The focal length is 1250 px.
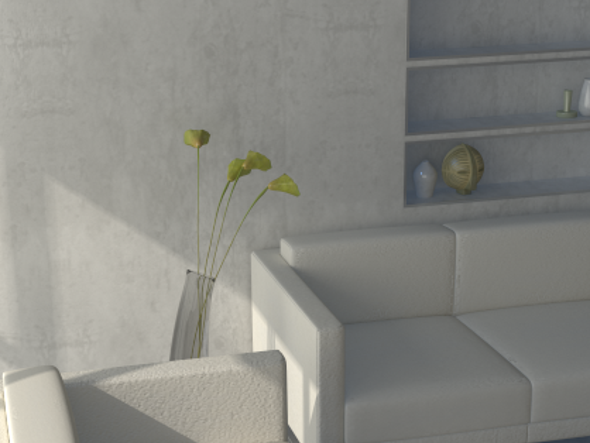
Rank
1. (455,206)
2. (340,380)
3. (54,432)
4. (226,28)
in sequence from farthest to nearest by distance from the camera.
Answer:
(455,206), (226,28), (340,380), (54,432)

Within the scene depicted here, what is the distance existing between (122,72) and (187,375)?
3.96 feet

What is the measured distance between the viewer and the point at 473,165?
14.6ft

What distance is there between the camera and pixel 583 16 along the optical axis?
4587 millimetres

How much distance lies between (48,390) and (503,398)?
55.9 inches

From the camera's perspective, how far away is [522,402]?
12.1ft

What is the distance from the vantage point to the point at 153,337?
4235 mm

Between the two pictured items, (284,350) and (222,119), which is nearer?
(284,350)

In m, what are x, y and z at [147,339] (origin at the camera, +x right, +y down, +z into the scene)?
(-0.50, 0.40, 4.23)

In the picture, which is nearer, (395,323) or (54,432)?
(54,432)

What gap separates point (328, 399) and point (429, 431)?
1.08ft

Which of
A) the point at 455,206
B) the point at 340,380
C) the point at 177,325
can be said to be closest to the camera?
the point at 340,380

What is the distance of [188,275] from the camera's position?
3.76 m

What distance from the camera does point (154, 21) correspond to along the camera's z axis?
397 centimetres

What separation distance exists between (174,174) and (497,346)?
1180mm

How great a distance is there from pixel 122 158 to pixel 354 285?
0.87 metres

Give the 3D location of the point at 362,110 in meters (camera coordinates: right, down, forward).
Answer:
(0.22, -0.37, 4.23)

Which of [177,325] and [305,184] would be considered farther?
[305,184]

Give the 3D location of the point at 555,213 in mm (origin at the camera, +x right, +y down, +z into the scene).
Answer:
(898, -24, 4382)

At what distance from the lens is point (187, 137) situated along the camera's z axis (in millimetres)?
3907

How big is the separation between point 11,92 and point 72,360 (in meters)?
0.92

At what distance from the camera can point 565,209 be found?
4528 mm

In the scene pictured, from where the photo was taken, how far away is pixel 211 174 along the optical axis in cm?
414
